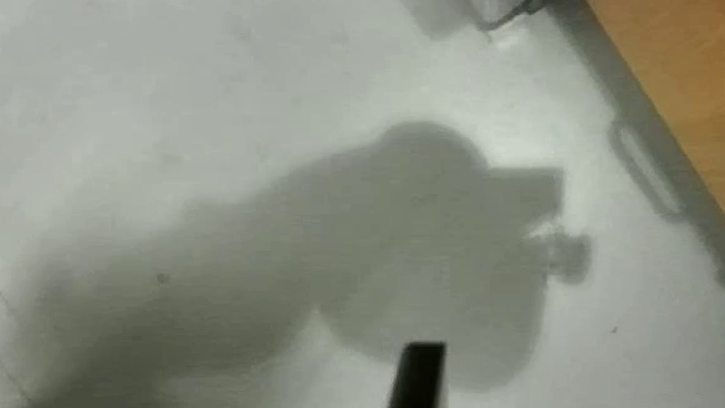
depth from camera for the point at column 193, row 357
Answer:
98.3 centimeters
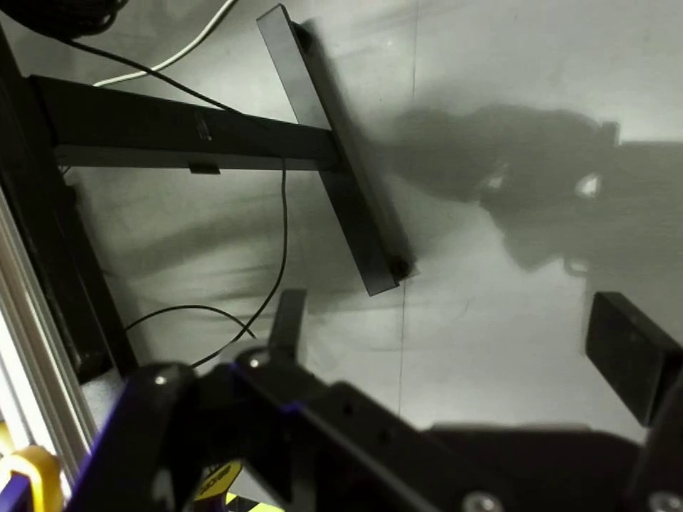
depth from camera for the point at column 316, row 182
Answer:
114.5 centimeters
